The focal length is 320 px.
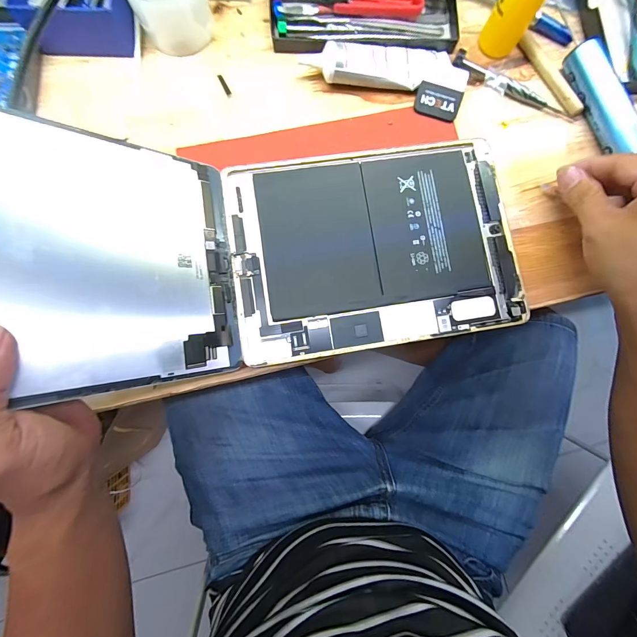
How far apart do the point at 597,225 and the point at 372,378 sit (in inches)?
31.53

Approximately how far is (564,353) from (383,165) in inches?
14.58

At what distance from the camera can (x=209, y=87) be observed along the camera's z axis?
0.288 m

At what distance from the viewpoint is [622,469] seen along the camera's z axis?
0.903ft

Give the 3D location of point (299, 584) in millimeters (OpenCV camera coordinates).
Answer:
(-18, 253, 320)

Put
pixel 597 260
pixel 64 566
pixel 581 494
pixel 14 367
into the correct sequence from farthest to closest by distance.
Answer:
pixel 581 494 → pixel 597 260 → pixel 64 566 → pixel 14 367

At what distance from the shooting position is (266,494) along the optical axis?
15.88 inches

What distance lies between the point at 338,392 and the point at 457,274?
78.6 cm

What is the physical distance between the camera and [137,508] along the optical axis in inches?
36.94

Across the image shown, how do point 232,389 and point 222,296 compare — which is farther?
point 232,389

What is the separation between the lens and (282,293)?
266 mm

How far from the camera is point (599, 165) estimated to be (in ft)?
0.798

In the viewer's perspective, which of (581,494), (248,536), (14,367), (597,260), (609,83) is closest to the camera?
(14,367)

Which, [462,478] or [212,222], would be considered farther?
[462,478]

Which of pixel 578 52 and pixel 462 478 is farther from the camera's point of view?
pixel 462 478

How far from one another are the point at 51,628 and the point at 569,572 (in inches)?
27.65

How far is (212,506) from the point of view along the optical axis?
409 mm

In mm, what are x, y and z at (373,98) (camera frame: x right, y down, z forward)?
(52, -206, 295)

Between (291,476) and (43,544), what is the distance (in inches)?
9.91

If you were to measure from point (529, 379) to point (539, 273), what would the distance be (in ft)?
0.675

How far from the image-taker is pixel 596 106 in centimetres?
28.2

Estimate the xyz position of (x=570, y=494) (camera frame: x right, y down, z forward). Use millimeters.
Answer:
(421, 293, 539)

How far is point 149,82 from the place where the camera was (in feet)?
0.947
